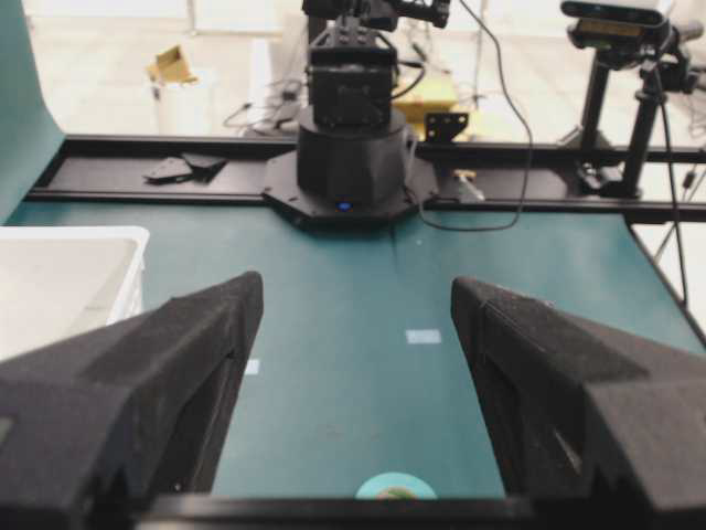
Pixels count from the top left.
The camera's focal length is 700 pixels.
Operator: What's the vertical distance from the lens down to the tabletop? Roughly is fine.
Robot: 38 cm
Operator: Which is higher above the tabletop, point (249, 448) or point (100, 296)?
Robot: point (100, 296)
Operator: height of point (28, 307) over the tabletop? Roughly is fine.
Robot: 6 cm
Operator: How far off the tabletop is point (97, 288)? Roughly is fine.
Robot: 7 cm
